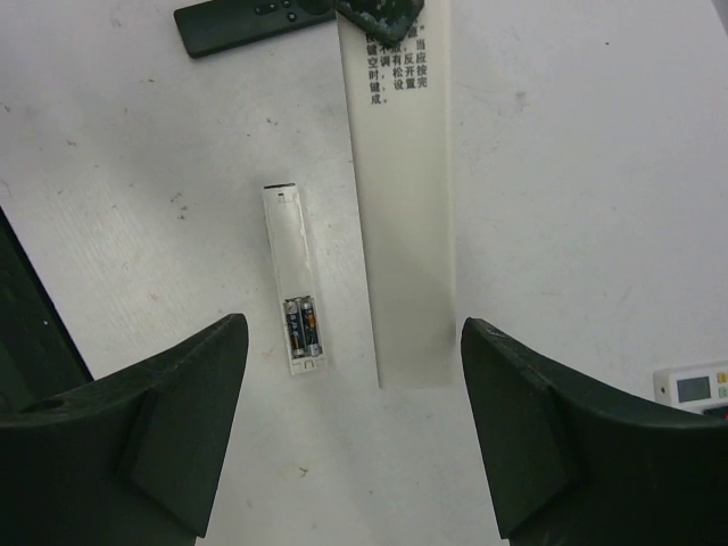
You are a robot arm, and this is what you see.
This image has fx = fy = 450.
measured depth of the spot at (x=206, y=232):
362 millimetres
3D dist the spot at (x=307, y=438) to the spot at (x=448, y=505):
140 millimetres
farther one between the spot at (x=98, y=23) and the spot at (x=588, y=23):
the spot at (x=588, y=23)
